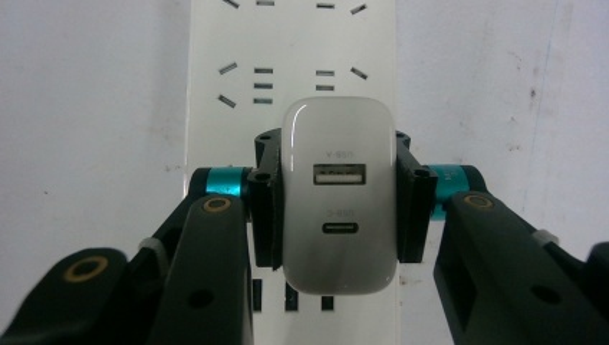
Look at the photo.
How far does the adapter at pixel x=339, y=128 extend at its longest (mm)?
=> Roughly 58 millimetres.
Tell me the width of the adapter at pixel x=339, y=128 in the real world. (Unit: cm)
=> Roughly 3.2 centimetres.
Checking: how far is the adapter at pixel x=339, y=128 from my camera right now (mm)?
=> Roughly 93 millimetres.
